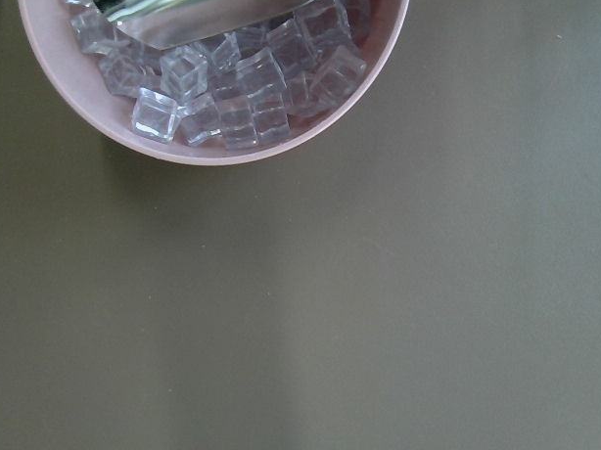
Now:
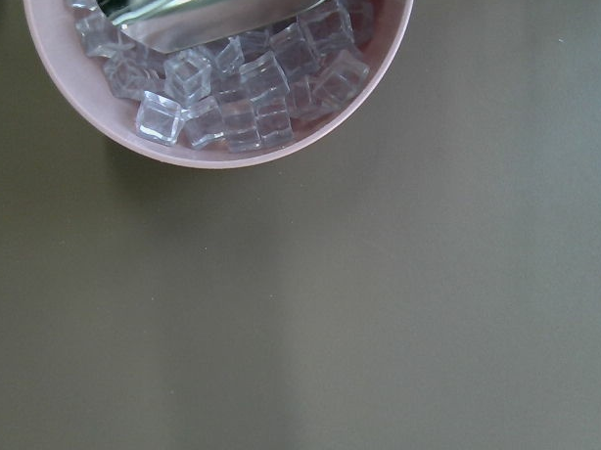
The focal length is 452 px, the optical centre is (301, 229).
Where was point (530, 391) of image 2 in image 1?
[528, 388]
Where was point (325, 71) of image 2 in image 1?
[322, 68]
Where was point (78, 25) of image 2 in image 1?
[73, 22]
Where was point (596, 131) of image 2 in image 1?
[594, 127]
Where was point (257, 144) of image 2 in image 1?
[254, 141]
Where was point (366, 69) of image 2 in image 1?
[363, 65]
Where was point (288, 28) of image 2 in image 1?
[284, 24]
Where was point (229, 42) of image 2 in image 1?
[225, 38]
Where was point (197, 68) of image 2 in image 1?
[193, 65]
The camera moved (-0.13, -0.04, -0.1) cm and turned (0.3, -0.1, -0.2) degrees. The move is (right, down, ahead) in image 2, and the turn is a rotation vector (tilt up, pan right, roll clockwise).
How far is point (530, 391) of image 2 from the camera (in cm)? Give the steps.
Match in image 1: (528, 388)
Lens distortion: small
With the camera's turn undone = (528, 388) rotated by (-0.3, 0.1, 0.2) degrees = (529, 392)
Disparity in x = 529 − 530 = -1 px, too small to triangulate
Estimated depth ≈ 31.9 cm
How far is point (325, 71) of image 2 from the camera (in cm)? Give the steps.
Match in image 1: (322, 68)
Lens distortion: small
With the camera's turn undone = (322, 68) rotated by (-0.3, 0.1, 0.2) degrees = (323, 71)
Disparity in x = 323 − 325 = -2 px, too small to triangulate
Estimated depth ≈ 26.0 cm
